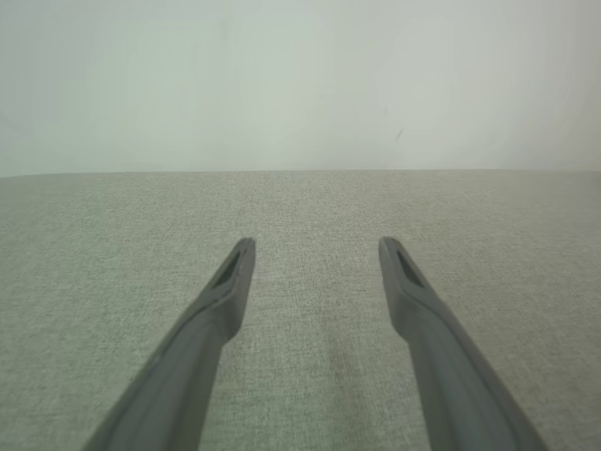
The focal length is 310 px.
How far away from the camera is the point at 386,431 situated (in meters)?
0.118

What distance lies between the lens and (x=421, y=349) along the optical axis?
0.241 feet

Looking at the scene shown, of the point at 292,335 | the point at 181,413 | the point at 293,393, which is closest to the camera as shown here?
the point at 181,413

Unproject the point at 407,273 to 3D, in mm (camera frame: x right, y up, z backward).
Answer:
(33, -15, -90)

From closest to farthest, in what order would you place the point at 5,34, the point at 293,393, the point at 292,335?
the point at 293,393 < the point at 292,335 < the point at 5,34

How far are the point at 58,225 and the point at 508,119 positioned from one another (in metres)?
0.645

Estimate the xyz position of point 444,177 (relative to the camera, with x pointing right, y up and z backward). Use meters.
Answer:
(0.170, 0.057, -0.351)

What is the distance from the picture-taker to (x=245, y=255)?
9.7 cm

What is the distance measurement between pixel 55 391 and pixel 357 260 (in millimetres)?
170

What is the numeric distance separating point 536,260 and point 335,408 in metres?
0.184

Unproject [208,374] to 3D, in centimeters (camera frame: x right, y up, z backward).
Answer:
(-2.2, -3.6, -7.2)

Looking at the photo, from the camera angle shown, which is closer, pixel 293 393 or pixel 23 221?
pixel 293 393

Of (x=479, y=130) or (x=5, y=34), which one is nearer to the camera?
(x=5, y=34)

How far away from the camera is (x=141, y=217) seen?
0.797 ft

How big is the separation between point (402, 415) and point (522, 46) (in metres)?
0.578

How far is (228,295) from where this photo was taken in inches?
3.21

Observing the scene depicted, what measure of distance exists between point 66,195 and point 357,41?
1.328ft

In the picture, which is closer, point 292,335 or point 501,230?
point 292,335

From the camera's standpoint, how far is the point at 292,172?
13.77 inches

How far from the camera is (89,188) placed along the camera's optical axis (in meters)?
0.295

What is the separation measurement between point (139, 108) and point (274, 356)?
17.15 inches

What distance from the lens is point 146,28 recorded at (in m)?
0.398

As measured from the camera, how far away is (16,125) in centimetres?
43.2
